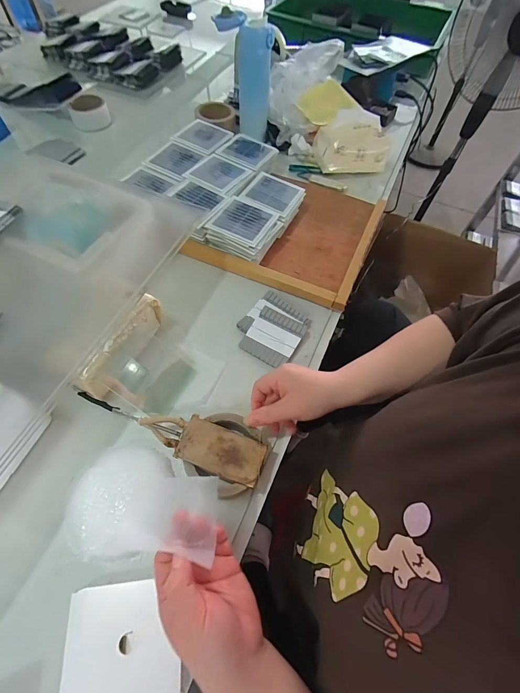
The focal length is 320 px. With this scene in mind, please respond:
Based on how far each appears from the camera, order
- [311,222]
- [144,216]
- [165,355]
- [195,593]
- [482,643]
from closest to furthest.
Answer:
[482,643] < [195,593] < [165,355] < [144,216] < [311,222]

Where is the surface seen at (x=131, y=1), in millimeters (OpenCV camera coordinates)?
(-538, -1447, 1351)

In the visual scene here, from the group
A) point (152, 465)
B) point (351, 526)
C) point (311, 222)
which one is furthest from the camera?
point (311, 222)

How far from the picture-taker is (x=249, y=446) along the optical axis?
0.379 meters

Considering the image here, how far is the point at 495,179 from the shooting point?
1.776 meters

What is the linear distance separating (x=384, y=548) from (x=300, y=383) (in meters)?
0.176

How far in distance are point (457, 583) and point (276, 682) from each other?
0.179 metres

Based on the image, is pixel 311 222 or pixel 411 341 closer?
pixel 411 341

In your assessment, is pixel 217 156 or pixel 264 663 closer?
pixel 264 663

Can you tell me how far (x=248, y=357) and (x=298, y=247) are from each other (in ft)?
0.816

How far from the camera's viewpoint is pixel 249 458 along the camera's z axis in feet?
1.218

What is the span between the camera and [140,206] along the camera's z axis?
50.5 centimetres

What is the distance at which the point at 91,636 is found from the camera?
1.014ft

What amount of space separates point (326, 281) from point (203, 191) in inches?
11.09

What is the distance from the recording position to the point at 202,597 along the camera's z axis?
25.9 centimetres

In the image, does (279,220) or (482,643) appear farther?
(279,220)

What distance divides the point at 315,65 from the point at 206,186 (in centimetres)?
34.9

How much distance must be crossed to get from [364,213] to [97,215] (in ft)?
1.636

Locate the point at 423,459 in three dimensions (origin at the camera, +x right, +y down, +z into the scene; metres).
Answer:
(0.130, 0.090, 0.256)

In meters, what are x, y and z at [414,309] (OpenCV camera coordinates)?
(0.561, -0.136, 1.170)

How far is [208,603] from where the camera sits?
25.9cm

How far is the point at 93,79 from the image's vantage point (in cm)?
96.2

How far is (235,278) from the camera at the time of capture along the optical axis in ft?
1.905
